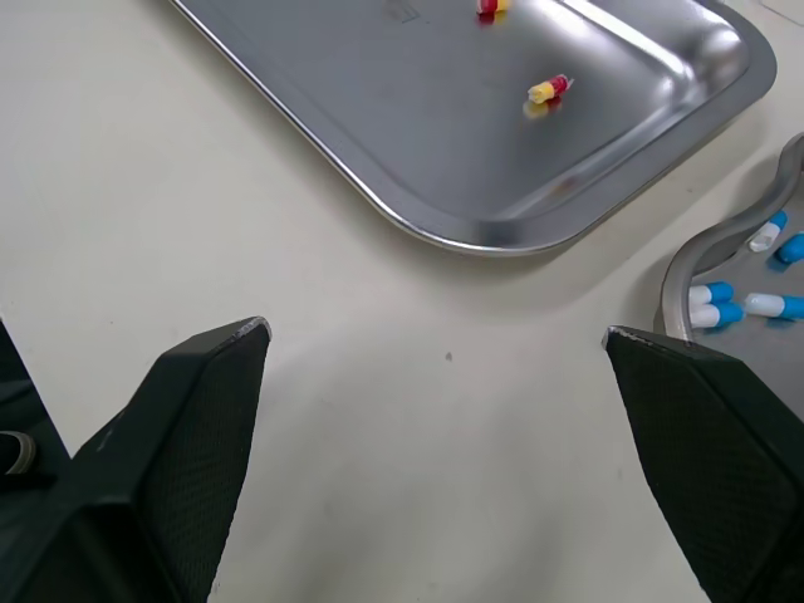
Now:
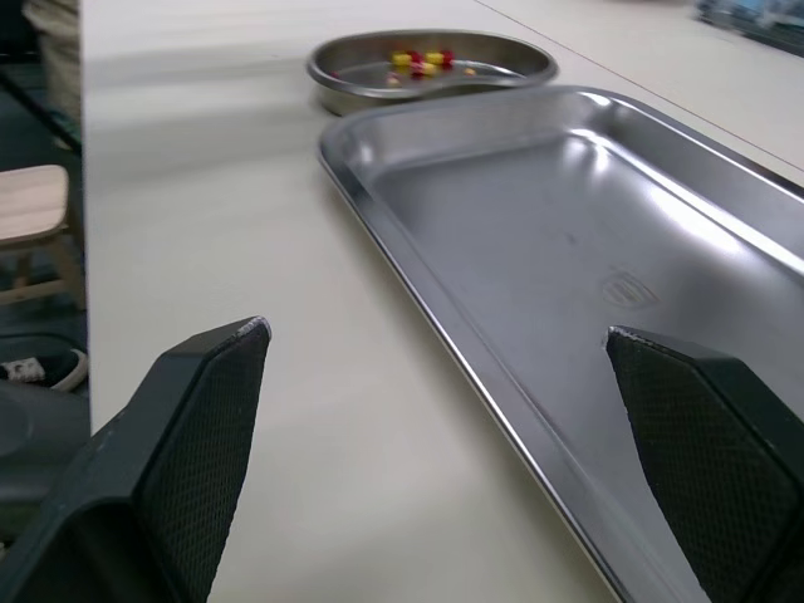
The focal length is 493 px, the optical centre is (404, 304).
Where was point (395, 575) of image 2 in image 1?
[207, 212]
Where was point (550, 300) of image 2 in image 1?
[329, 27]
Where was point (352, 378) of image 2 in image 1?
[160, 104]
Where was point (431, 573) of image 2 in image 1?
[234, 206]
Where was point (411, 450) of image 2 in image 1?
[214, 142]
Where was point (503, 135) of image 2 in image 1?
out of view
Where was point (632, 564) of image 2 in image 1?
[348, 150]
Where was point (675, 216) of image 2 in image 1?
out of view
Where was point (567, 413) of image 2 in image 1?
[337, 101]
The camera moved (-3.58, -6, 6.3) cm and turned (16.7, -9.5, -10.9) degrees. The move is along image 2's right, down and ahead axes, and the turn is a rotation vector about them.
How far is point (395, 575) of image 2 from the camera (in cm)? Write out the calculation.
Same point in image 1: (207, 212)
Lens distortion: small
Without the rotation = (207, 212) rotated by (-16.7, 9.5, 10.9) degrees = (306, 332)
Shift in y = 332 - 575 = -243 px
Pixels from centre = 332 - 304 = 28 px
Depth = (focal length · move down - pixels from centre · move ahead) / shift = (493 · (-6) - 28 · 6.3) / (-243) = (-2958 - 176.4) / (-243) = -3134.4 / (-243) = 12.9 cm
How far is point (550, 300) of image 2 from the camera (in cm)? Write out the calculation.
Same point in image 1: (329, 27)
Lens distortion: small
Without the rotation = (329, 27) rotated by (-16.7, 9.5, 10.9) degrees = (450, 193)
Shift in y = 193 - 300 = -107 px
Pixels from centre = 193 - 304 = -111 px
Depth = (focal length · move down - pixels from centre · move ahead) / shift = (493 · (-6) - (-111) · 6.3) / (-107) = (-2958 - (-699.3)) / (-107) = -2258.7 / (-107) = 21.1 cm
